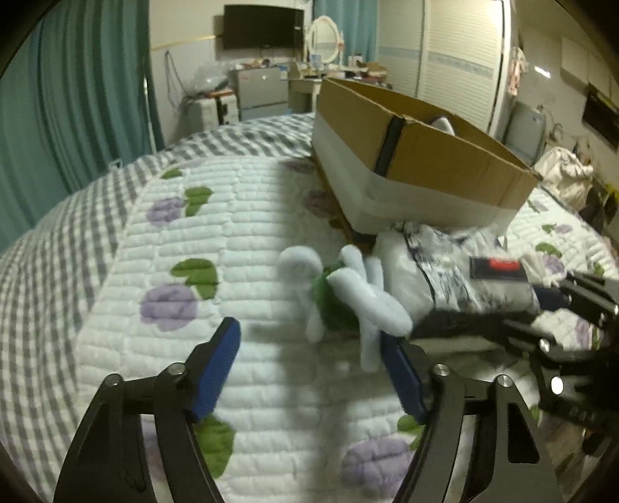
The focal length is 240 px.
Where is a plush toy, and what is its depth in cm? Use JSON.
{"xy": [340, 296], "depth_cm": 11.3}
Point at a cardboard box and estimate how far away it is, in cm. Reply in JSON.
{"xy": [387, 166], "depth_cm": 12.9}
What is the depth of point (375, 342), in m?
0.10
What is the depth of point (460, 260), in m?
0.12
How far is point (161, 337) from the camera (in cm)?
12.8
